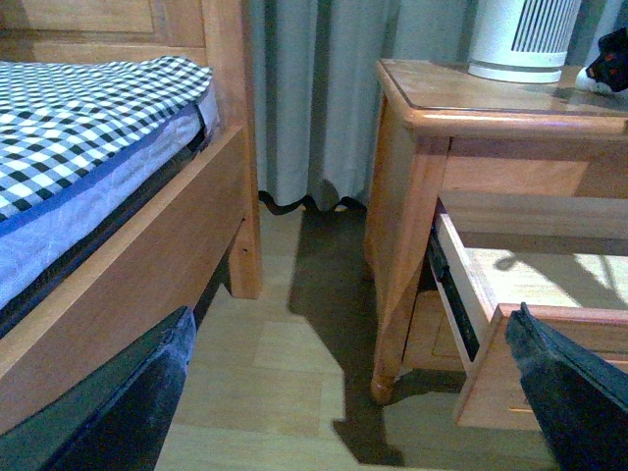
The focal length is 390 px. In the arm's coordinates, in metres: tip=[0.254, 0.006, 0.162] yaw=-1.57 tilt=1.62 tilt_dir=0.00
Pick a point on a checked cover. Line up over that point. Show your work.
Checked cover: pixel (69, 117)
Where the gripper would land: below the image
Offset right in the image ≈ -0.215 m
Offset up in the image ≈ 0.258 m
Image right, in the arm's axes = (cos(yaw), sin(yaw)) = (cos(-1.57), sin(-1.57)) = (0.001, -1.000)
Image up, in the arm's axes = (-sin(yaw), cos(yaw)) = (1.000, 0.001)
Move = offset right × image right + offset up × image up = -0.215 × (0.001, -1.000) + 0.258 × (1.000, 0.001) = (0.258, 0.215) m
Goal = tip + move = (0.254, 0.006) + (0.258, 0.215) = (0.512, 0.221) m
Length of the move = √(0.258² + 0.215²) = 0.336 m
Lined up before moving (within 0.02 m)? 0.336 ≥ 0.02, so no
